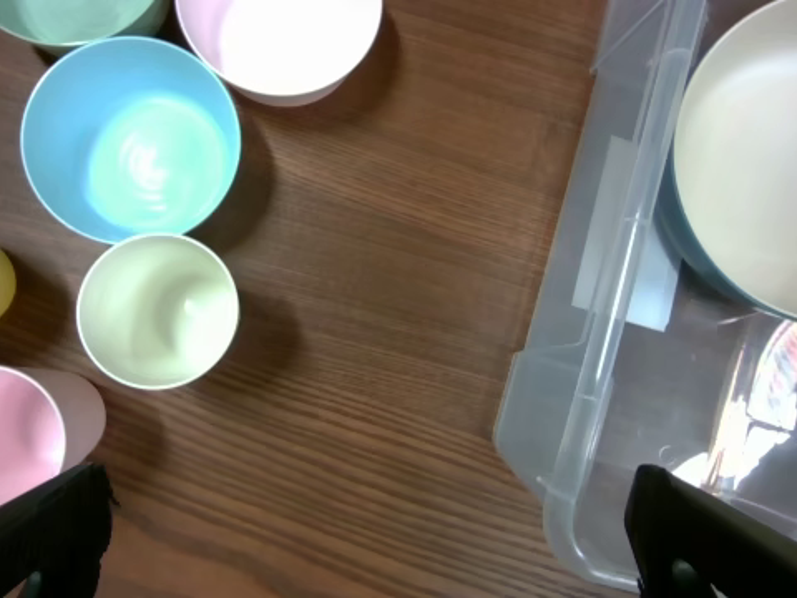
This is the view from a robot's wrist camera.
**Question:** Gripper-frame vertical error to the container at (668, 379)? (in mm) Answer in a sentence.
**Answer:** The up/down move of the end effector in its own frame that lines it up with the container at (668, 379) is 140 millimetres down.

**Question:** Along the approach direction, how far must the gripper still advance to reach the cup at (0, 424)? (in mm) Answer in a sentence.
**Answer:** Projected onto the approach axis, the distance from the fingertips to the cup at (0, 424) comes to 177 millimetres.

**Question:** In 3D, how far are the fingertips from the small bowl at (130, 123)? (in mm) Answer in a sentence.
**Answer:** The small bowl at (130, 123) sits 328 millimetres from the gripper's fingertips.

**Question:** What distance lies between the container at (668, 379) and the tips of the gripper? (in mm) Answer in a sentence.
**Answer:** The Euclidean distance from the gripper fingertips to the container at (668, 379) is 343 millimetres.

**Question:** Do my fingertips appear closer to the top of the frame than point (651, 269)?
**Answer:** No.

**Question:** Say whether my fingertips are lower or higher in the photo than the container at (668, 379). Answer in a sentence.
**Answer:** In the photo, the fingertips appear lower than the container at (668, 379).

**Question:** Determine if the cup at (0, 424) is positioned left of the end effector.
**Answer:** yes

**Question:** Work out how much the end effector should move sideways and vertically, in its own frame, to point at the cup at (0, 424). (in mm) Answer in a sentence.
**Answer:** To center the cup at (0, 424) on the tool axis, the gripper moves 217 millimetres left and 130 millimetres down.

